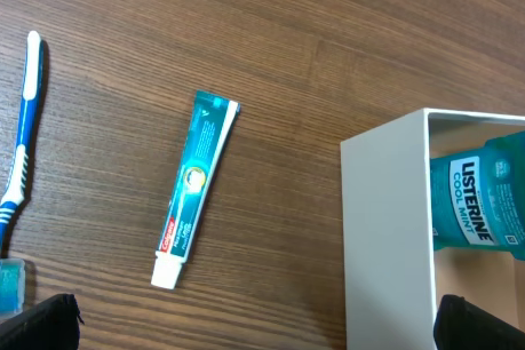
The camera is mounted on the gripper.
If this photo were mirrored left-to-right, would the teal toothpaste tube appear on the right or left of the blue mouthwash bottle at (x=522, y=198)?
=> right
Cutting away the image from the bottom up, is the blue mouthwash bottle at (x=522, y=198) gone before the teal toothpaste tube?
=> yes
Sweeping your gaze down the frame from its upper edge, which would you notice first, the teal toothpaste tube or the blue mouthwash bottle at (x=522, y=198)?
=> the teal toothpaste tube
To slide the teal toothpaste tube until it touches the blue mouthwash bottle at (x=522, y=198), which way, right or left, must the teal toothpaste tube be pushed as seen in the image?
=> right
